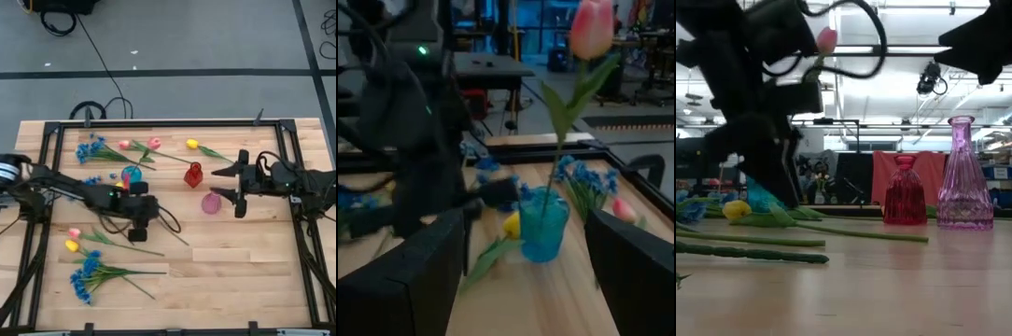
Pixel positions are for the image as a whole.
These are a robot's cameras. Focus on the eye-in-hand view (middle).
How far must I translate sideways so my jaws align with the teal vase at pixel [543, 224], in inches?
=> Laterally, the teal vase at pixel [543, 224] lies away from the gripper tips by 1.8 in to the right.
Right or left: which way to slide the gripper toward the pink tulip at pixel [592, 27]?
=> To reach the pink tulip at pixel [592, 27], the hand has to go right.
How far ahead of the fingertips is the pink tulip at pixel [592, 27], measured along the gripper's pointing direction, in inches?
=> Only counting the approach direction, the pink tulip at pixel [592, 27] is forward of the fingertip plane by 5.9 in.
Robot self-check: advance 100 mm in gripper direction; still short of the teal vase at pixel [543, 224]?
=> yes
